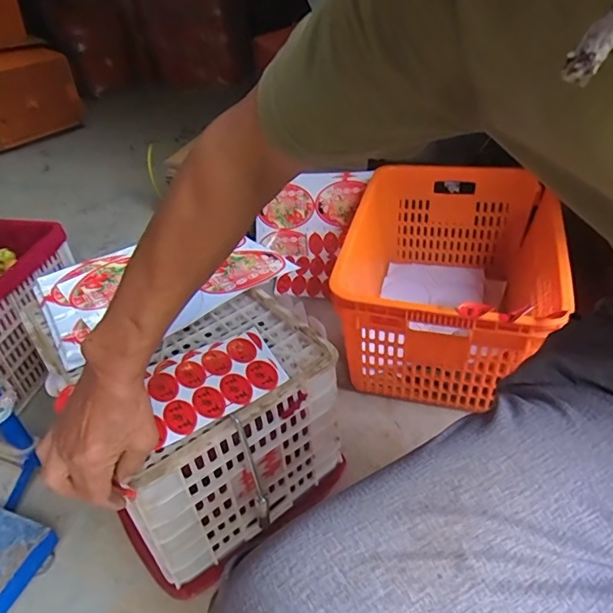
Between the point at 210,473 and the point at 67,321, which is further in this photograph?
the point at 67,321

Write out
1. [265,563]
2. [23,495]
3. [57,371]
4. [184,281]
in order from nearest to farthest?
1. [265,563]
2. [184,281]
3. [57,371]
4. [23,495]

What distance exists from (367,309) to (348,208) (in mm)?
555

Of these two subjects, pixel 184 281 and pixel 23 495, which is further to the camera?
pixel 23 495

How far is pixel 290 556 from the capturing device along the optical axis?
9.49 inches

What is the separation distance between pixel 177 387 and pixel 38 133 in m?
2.323

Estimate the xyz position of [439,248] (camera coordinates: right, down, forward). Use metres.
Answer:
(0.354, -0.154, 1.279)

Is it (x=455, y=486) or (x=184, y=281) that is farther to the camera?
(x=184, y=281)

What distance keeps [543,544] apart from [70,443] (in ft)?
1.316

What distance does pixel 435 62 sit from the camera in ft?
0.872

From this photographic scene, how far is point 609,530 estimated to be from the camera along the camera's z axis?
0.291 metres

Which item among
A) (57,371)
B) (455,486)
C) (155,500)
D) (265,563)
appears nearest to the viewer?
(265,563)

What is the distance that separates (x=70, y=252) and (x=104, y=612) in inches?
41.06

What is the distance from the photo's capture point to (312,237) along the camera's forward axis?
1.276 metres

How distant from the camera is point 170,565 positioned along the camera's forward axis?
653 millimetres

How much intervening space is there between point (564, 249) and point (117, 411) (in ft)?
2.483

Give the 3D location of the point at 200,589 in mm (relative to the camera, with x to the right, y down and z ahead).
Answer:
(-155, 415, 704)

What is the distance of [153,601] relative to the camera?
28.04 inches

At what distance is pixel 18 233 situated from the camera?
44.52 inches

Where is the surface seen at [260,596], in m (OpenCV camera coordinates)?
(-0.022, 0.140, 0.232)

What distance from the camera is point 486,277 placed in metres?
1.259

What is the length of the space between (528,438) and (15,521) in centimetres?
74.5

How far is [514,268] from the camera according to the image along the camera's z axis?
3.923 ft
